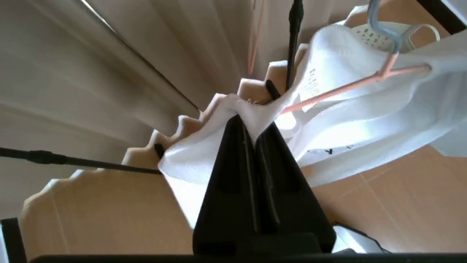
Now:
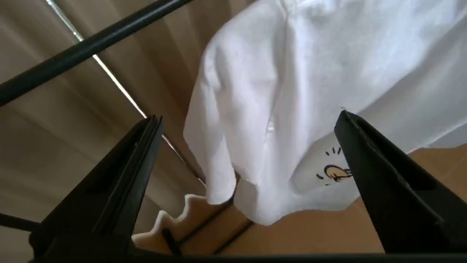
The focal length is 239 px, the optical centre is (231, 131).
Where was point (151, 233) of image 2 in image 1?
[146, 148]
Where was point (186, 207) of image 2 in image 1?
[180, 127]
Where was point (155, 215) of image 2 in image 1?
[149, 133]
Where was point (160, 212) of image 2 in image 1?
[154, 131]
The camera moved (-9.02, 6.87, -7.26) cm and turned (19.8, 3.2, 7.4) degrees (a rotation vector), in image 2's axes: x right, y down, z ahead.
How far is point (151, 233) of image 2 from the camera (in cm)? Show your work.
Same point in image 1: (146, 148)
Lens distortion: small
With the camera's turn undone = (146, 148) rotated by (-19.8, -3.2, -7.4) degrees = (130, 252)
Disparity in x = 130 − 151 = -21 px
Pixels from centre = 130 − 231 = -101 px
Depth = (focal length × move right − pixels from centre × move ahead) ÷ disparity = (239 × (-9.02) − (-101) × (-7.26)) ÷ (-21) = (-2155.78 − 733.26) ÷ (-21) = -2889.04 ÷ (-21) = 137.6 cm
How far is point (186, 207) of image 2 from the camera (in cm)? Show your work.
Same point in image 1: (180, 127)
Lens distortion: small
With the camera's turn undone = (180, 127) rotated by (-19.8, -3.2, -7.4) degrees = (168, 221)
Disparity in x = 168 − 186 = -18 px
Pixels from centre = 168 − 231 = -63 px
Depth = (focal length × move right − pixels from centre × move ahead) ÷ disparity = (239 × (-9.02) − (-63) × (-7.26)) ÷ (-18) = (-2155.78 − 457.38) ÷ (-18) = -2613.16 ÷ (-18) = 145.2 cm
